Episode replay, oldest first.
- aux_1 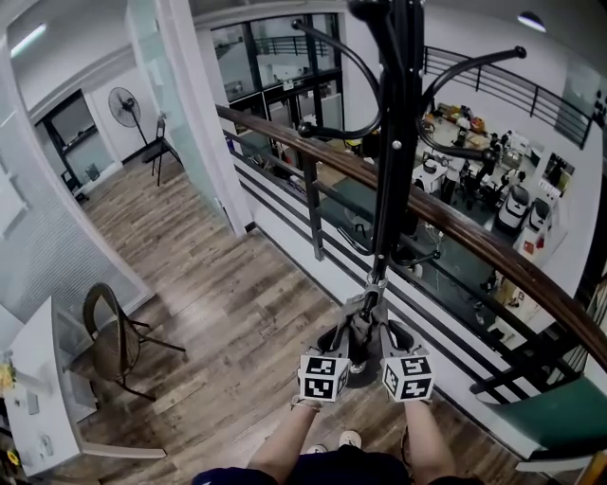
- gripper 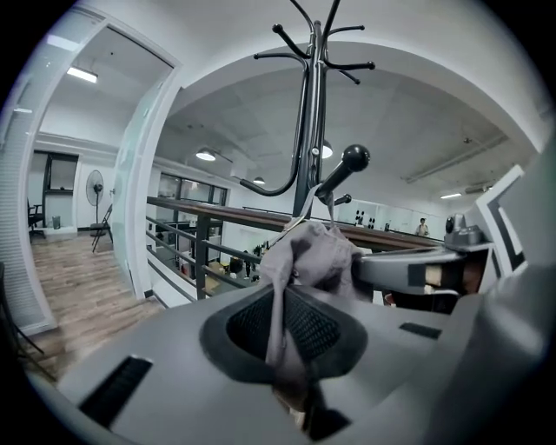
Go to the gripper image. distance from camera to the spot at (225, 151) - 4.0 m
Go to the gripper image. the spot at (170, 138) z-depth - 2.8 m
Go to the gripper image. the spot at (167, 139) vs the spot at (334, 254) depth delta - 2.6 m
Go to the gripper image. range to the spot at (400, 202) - 4.5 m
